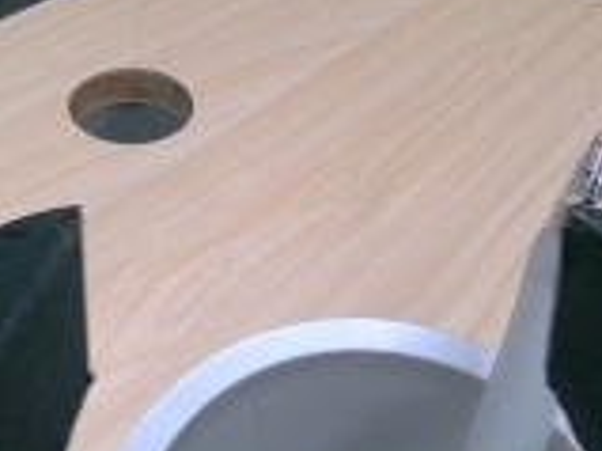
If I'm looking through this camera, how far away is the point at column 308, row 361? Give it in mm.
Close to 141 mm.

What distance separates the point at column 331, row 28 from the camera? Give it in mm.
The depth is 391 mm.

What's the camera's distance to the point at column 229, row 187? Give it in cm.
Close to 30.4 cm.

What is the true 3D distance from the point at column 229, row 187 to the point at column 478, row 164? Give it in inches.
Looks like 4.0 in.

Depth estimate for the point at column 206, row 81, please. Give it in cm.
About 34.9 cm from the camera.

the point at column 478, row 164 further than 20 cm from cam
Yes

